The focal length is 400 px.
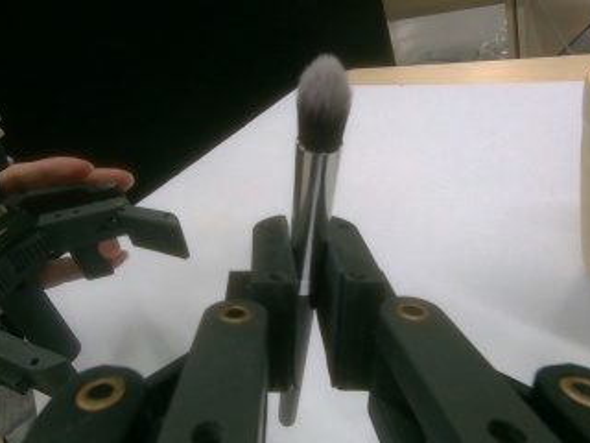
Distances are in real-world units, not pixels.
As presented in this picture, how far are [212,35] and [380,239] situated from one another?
0.92m

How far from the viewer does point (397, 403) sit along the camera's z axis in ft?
0.23

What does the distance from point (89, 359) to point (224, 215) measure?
180 millimetres

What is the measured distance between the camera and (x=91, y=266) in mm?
243

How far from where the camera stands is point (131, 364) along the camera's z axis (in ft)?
0.95

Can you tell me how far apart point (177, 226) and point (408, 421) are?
164 millimetres

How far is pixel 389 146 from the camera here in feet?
1.32

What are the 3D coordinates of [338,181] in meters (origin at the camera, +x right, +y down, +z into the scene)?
(0.041, -0.038, 0.387)

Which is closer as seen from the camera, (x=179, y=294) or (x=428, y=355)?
(x=428, y=355)

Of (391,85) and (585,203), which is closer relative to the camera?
(585,203)

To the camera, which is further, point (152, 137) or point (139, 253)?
point (152, 137)

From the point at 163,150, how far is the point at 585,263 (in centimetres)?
96.6

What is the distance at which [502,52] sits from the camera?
5.835ft

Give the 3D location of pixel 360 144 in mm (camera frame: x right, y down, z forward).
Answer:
(68, -80, 426)

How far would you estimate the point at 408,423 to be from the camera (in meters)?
0.07

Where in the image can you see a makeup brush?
(316, 174)

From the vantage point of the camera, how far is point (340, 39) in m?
1.27

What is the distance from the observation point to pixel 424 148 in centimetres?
37.7
